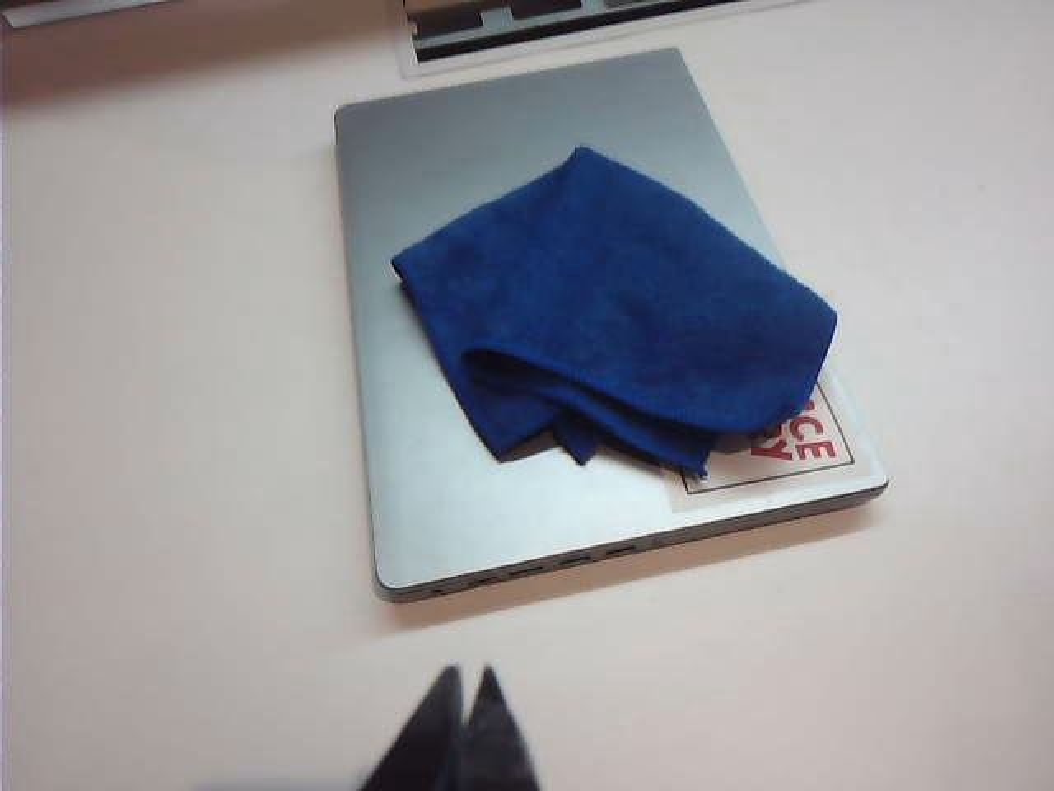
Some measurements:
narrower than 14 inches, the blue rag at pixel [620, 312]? Yes
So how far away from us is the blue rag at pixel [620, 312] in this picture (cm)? 34.6
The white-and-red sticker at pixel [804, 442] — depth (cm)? 33.8
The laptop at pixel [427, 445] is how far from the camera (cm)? 34.8
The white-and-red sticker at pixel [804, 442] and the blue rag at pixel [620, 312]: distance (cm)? 10.2
